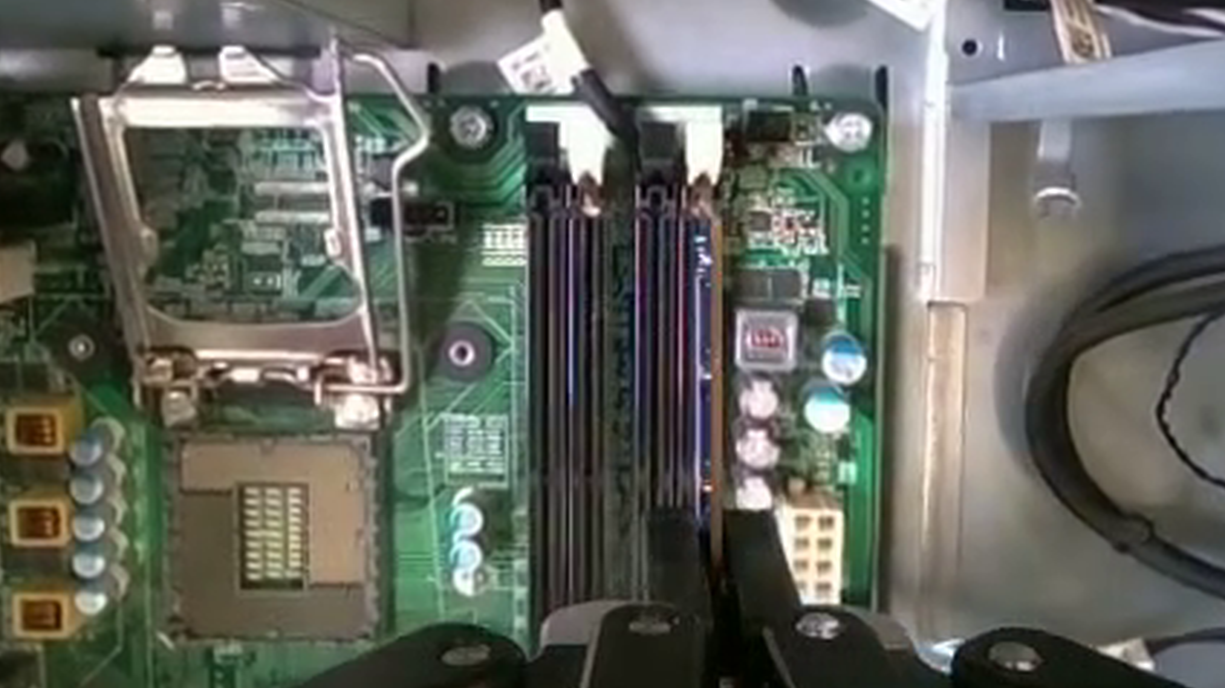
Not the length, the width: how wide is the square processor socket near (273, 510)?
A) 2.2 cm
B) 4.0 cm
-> B
